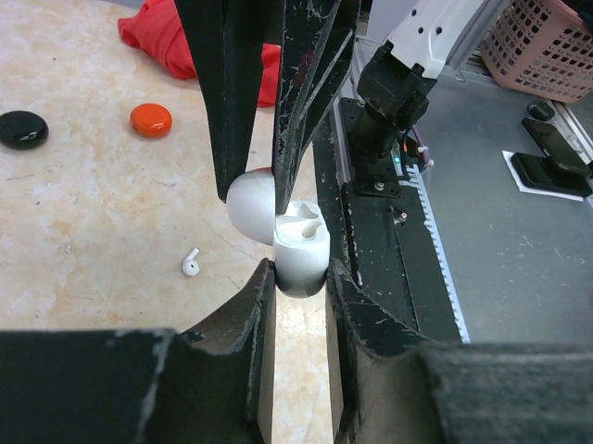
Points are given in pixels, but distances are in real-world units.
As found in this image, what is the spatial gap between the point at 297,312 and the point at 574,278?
417mm

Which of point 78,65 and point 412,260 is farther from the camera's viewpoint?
point 78,65

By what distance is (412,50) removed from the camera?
0.404m

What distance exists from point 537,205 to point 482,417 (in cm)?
66.7

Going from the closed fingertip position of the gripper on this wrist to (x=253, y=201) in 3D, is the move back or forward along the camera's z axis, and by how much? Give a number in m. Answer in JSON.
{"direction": "back", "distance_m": 0.018}

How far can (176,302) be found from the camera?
0.350m

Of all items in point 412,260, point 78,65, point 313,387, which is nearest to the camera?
point 313,387

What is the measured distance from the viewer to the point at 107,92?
0.473 metres

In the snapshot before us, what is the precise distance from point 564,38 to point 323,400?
2.544ft

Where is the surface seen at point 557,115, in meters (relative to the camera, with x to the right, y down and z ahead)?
(0.562, -0.236, 0.785)

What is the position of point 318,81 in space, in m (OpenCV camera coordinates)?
(0.007, -0.054, 0.138)

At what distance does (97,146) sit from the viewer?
0.422 m

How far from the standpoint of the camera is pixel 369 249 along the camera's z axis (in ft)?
1.465

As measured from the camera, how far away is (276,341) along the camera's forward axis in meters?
0.357

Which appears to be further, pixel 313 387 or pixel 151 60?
pixel 151 60

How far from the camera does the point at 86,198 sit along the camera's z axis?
38.3cm

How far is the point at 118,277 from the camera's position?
348 millimetres

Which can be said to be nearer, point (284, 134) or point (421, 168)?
point (284, 134)

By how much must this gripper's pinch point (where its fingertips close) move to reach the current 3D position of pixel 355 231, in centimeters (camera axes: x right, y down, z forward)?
(6.7, -0.8, 30.7)

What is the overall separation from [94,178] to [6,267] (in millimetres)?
123

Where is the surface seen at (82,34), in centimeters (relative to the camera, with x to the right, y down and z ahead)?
(-31.9, -27.3, 52.0)

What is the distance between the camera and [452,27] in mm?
382

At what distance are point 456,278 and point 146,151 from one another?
1.365 ft

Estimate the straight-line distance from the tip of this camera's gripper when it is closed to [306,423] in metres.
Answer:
0.238

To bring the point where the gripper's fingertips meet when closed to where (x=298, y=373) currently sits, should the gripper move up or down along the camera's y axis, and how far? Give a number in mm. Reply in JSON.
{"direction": "down", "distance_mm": 125}

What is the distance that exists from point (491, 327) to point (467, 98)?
487 mm

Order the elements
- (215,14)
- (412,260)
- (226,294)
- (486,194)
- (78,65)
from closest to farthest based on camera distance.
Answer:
1. (215,14)
2. (226,294)
3. (412,260)
4. (78,65)
5. (486,194)
